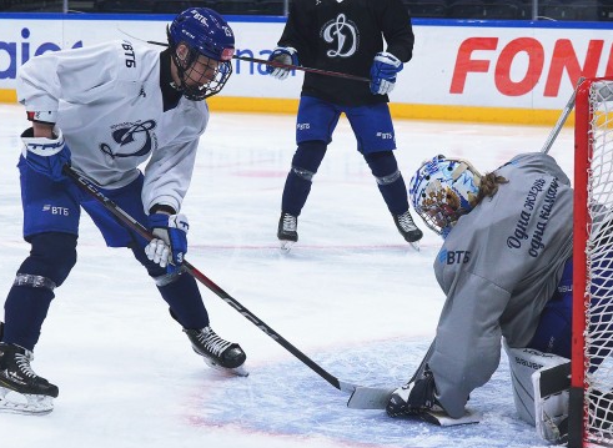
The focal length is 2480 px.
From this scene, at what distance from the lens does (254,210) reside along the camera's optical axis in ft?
35.7

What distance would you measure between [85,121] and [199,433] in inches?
34.8

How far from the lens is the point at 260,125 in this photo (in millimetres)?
17862

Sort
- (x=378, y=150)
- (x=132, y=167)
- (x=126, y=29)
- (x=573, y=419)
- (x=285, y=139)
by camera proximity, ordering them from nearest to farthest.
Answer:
(x=573, y=419) < (x=132, y=167) < (x=378, y=150) < (x=285, y=139) < (x=126, y=29)

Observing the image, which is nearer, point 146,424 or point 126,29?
point 146,424

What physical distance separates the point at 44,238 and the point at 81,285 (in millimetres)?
2529

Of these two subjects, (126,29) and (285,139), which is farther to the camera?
(126,29)

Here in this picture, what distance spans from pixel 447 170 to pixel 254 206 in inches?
243

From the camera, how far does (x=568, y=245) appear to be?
4.96 m

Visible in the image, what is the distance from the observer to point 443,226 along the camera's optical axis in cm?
500

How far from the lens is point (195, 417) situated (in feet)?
16.8

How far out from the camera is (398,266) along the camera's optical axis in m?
8.66

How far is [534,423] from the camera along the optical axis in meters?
4.98

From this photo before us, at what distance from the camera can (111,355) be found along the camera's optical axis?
20.1 feet

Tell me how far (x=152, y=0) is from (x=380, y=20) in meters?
10.9

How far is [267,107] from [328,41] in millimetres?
10125

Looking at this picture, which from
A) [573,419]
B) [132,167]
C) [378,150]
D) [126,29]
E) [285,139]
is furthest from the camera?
[126,29]

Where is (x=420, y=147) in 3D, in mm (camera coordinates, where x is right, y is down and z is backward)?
(692, -464, -15083)

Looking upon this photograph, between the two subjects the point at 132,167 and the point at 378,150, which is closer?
the point at 132,167

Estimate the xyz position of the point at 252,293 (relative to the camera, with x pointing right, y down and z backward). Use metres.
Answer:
(-0.16, 0.21, -7.60)

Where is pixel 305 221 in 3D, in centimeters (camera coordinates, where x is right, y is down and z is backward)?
(-1, -1, -1035)

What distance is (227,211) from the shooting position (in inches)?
423

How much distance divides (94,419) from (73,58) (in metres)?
0.79
